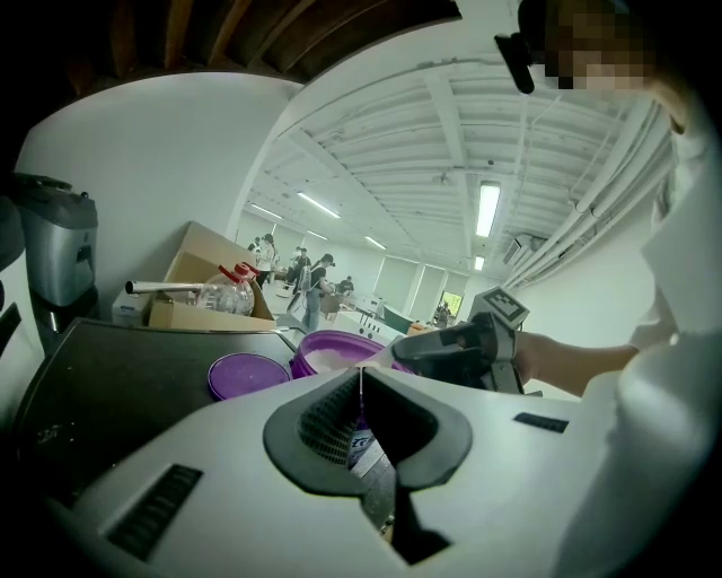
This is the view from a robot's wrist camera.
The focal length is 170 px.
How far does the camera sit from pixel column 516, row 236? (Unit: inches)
86.3 inches
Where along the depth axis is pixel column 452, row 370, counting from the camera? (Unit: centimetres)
17.9 centimetres
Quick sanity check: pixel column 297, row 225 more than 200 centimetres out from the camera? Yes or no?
yes
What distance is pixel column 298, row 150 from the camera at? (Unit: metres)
2.075 metres
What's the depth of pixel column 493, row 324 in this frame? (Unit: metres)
0.168 metres
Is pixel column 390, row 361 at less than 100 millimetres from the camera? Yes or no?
no
